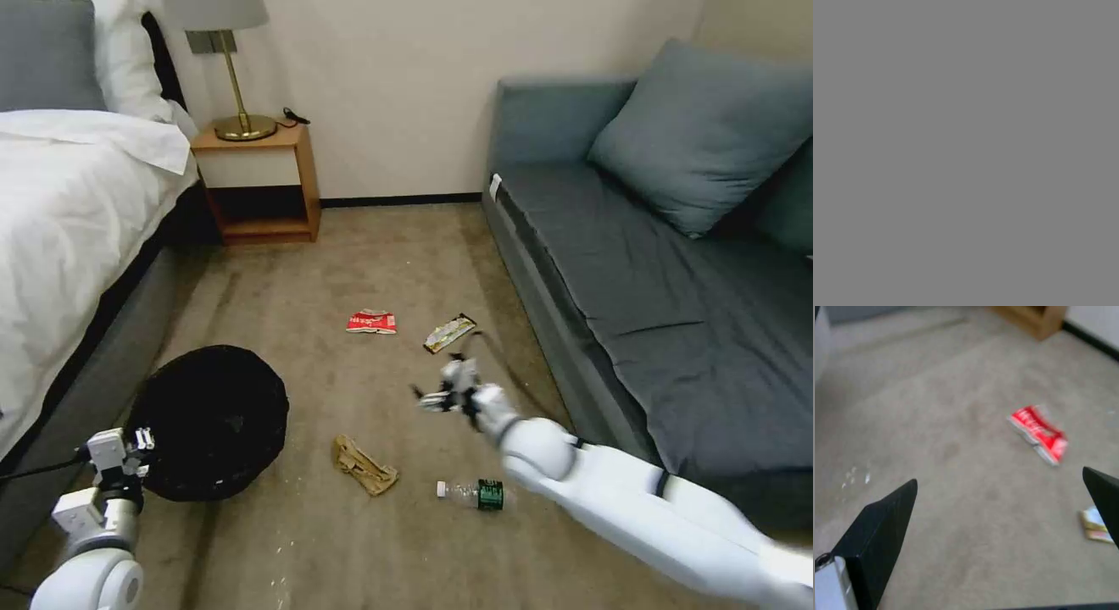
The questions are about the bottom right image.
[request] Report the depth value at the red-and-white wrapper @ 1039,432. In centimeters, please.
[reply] Approx. 55.5 centimeters.
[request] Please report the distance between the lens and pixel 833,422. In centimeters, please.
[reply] Approx. 47.4 centimeters.
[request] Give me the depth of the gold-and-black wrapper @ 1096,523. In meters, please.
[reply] Approx. 0.432 meters.
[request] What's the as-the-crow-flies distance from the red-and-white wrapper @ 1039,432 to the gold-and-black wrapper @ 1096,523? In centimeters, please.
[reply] Approx. 21.9 centimeters.
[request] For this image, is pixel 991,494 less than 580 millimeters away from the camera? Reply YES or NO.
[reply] YES.
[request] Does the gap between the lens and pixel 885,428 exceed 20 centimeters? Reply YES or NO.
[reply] YES.
